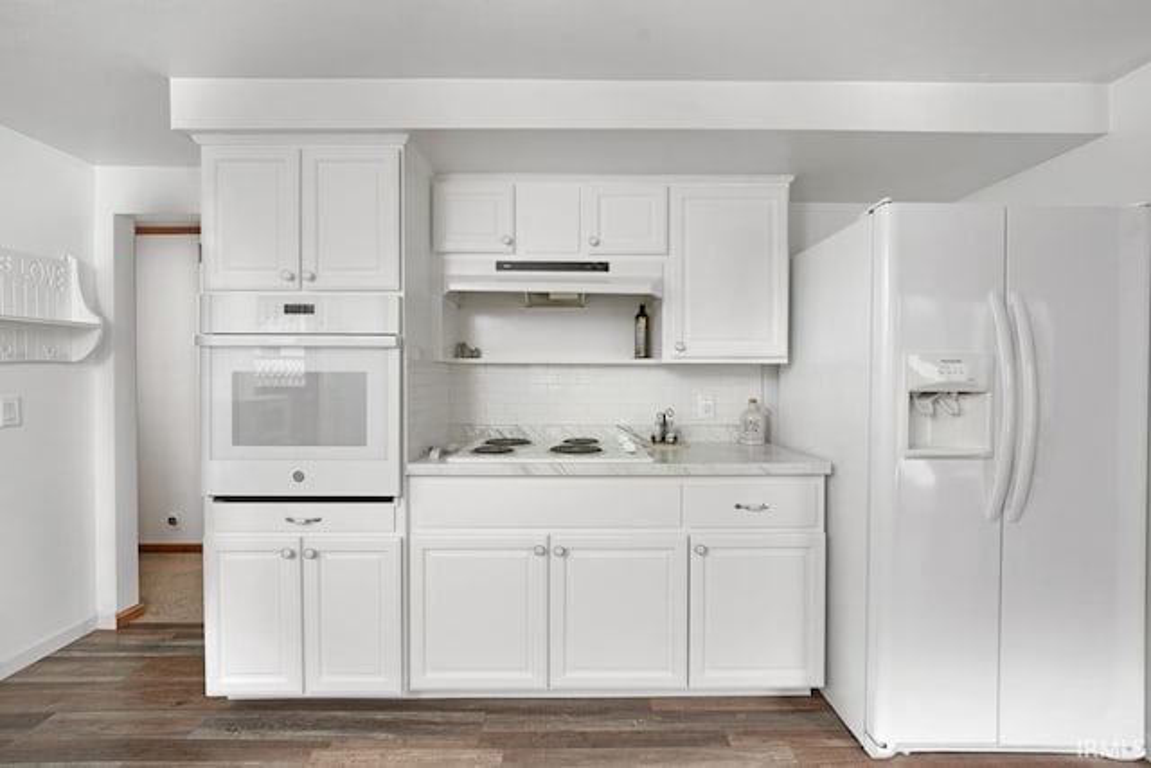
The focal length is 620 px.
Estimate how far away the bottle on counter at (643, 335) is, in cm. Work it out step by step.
Edges: (642, 303), (642, 359)
True size ≈ 27.2 cm
Size in pixels = 359 − 303 = 56 px
Distance from the camera = focal length × true size / size in pixels = 620 × 27.2 / 56 = 301.1 cm
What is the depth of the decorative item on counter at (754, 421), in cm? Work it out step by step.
Edges: (753, 397), (752, 446)
True size ≈ 24.0 cm
Size in pixels = √((753 − 752)² + (446 − 397)²) = 49 px
Distance from the camera = focal length × true size / size in pixels = 620 × 24.0 / 49 = 303.7 cm
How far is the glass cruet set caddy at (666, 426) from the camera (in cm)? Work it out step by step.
Edges: (667, 407), (667, 444)
True size ≈ 18.5 cm
Size in pixels = 444 − 407 = 37 px
Distance from the camera = focal length × true size / size in pixels = 620 × 18.5 / 37 = 310.0 cm
